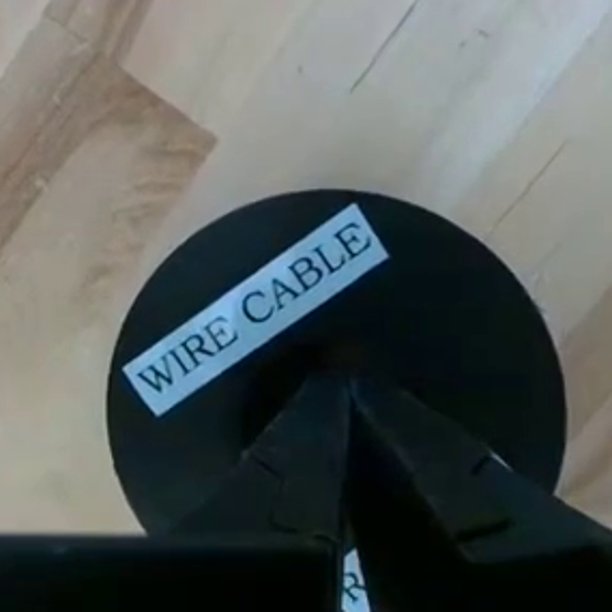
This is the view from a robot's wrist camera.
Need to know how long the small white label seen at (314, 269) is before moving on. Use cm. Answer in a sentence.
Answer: Lengthwise, the small white label seen at (314, 269) comes in at around 4.6 centimeters.
